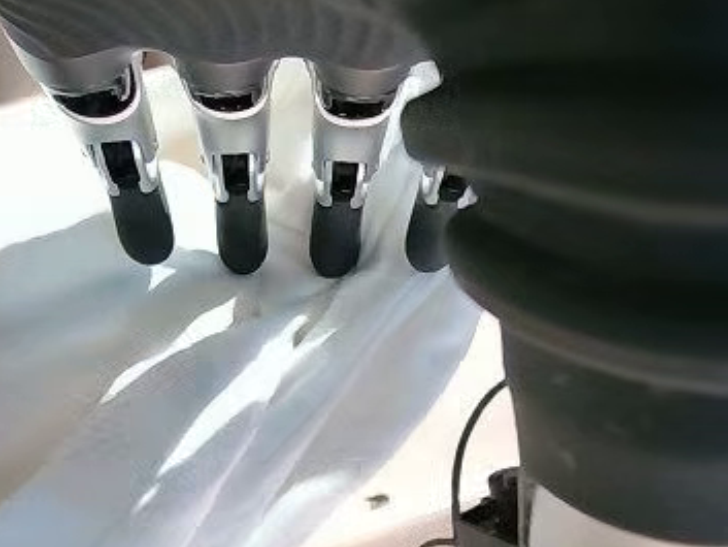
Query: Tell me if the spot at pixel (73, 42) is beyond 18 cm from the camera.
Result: no
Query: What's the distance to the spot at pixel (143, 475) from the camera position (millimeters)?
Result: Maybe 113 mm.
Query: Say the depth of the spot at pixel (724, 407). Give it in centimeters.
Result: Its depth is about 6.5 cm.
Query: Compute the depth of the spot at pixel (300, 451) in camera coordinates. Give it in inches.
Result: About 5.5 in.
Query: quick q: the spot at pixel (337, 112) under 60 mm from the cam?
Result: no
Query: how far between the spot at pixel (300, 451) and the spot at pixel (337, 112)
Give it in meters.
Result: 0.070 m or so.
